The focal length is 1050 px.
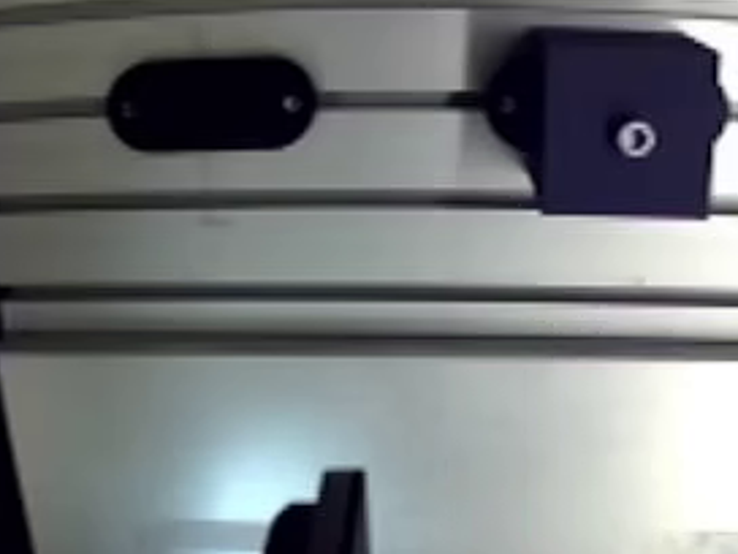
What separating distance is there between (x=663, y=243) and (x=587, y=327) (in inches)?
2.36

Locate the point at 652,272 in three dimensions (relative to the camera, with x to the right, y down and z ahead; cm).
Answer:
(14.5, -0.3, 52.3)

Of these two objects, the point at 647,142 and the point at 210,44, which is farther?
the point at 210,44

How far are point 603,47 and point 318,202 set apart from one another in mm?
173

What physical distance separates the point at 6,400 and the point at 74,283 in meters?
0.080

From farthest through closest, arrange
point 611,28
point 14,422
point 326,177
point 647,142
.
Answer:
point 14,422 → point 326,177 → point 611,28 → point 647,142

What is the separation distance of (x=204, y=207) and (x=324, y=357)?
9.9cm

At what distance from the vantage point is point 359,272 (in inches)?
21.10

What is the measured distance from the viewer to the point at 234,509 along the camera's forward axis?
57.6 centimetres

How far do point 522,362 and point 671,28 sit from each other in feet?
0.612

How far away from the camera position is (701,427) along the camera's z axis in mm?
539

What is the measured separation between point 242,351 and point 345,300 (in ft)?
0.199

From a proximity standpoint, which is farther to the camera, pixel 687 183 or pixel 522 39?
pixel 522 39

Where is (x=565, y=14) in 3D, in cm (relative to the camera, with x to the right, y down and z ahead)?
(9.3, -12.7, 48.4)

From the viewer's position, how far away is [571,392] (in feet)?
1.766

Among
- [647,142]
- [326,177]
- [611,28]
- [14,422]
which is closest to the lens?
[647,142]

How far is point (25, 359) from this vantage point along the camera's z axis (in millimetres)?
551

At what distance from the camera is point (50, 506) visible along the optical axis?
22.92 inches

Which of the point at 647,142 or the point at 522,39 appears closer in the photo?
the point at 647,142

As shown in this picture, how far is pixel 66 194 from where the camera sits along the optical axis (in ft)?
1.760

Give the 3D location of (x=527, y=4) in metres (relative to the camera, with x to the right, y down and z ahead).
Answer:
(0.075, -0.133, 0.489)

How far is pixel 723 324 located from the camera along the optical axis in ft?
1.739

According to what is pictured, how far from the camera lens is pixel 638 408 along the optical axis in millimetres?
538
